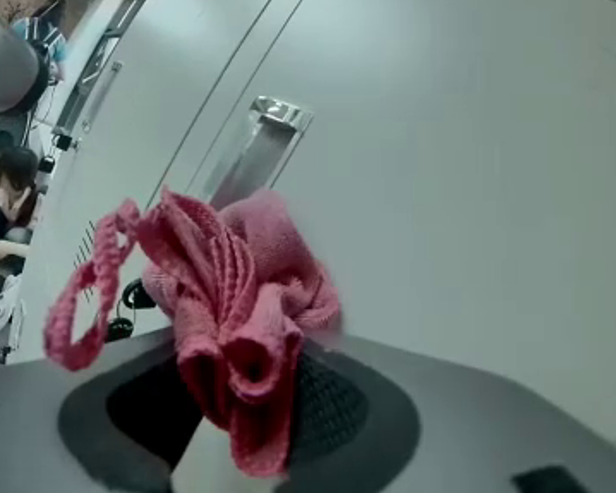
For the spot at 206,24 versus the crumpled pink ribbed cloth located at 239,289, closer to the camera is the crumpled pink ribbed cloth located at 239,289.
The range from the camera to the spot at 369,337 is 11.0 cm.
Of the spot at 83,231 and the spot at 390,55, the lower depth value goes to the spot at 390,55.
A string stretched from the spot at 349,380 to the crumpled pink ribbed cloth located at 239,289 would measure 4.8 cm.
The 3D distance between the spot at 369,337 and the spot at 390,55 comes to 13.3 cm.
